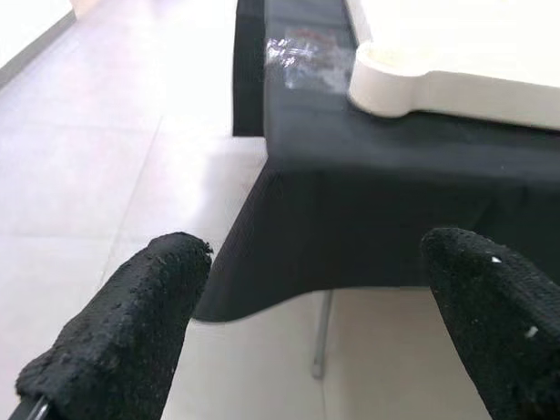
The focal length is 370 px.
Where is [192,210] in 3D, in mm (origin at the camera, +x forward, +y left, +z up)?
(1038, 247, -3)

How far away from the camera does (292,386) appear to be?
30.68 inches

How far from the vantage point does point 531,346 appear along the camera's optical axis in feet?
0.20

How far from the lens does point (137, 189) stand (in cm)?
105.4

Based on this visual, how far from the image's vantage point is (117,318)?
0.201 ft

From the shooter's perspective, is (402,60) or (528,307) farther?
(402,60)

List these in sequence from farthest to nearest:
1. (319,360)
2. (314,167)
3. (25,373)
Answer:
(319,360) → (314,167) → (25,373)

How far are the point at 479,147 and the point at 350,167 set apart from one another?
0.10 meters

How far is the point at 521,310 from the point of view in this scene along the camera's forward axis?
2.47 inches

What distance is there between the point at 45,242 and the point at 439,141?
94.5 centimetres

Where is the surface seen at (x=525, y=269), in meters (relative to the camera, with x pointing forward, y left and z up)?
(0.071, -0.048, -0.012)

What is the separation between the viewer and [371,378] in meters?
0.81

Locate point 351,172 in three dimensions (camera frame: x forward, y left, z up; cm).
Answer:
(21.6, -4.1, 2.2)

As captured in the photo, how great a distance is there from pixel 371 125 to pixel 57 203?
97.6cm

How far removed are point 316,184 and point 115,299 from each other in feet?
0.52

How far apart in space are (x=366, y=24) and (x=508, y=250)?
0.29 m

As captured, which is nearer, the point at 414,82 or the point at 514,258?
the point at 514,258

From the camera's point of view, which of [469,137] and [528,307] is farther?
[469,137]

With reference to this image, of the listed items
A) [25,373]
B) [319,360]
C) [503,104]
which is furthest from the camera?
[319,360]

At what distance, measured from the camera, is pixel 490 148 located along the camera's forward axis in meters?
0.25

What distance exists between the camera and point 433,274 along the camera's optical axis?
9.6 cm

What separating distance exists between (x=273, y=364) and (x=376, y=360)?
23.9 cm

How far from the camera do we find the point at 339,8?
38.8 centimetres
